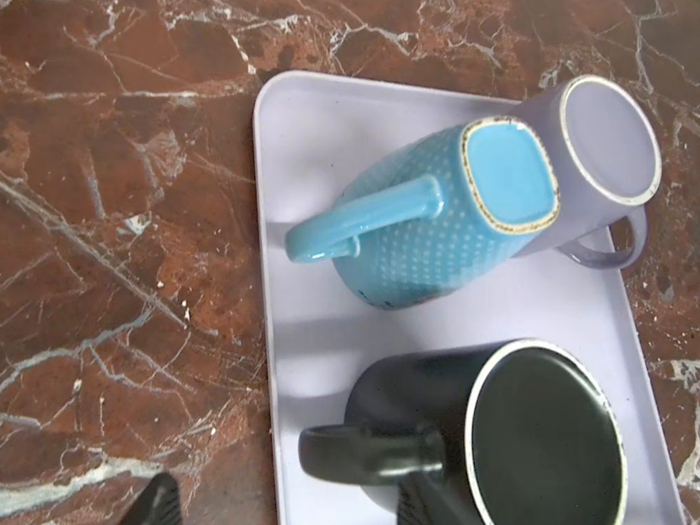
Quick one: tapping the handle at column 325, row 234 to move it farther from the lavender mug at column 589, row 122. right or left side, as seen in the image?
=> right
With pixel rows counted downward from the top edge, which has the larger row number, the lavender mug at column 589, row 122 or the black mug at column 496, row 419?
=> the black mug
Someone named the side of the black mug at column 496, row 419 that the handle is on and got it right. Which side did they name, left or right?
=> left
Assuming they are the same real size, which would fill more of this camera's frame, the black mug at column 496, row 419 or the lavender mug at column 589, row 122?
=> the black mug
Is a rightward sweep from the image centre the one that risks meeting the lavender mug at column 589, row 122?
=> yes
